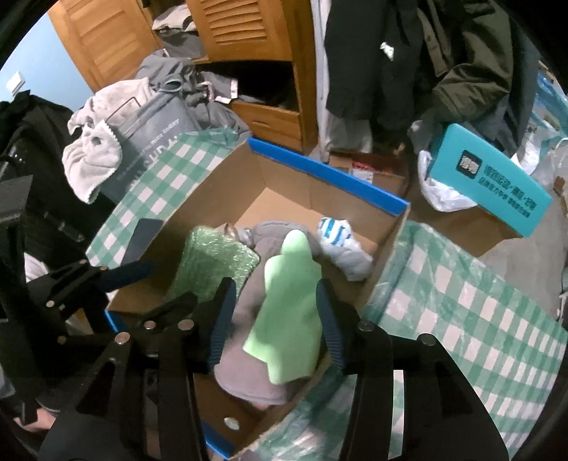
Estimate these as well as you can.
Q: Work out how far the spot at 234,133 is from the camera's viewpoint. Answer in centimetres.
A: It's about 56.9 centimetres away.
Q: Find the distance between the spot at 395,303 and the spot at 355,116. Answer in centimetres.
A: About 40.9 centimetres apart.
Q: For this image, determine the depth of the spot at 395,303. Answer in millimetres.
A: About 234 millimetres.
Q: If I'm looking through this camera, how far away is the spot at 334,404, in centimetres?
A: The camera is 19.2 centimetres from the spot at 334,404.
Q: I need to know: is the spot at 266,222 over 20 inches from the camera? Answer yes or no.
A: no
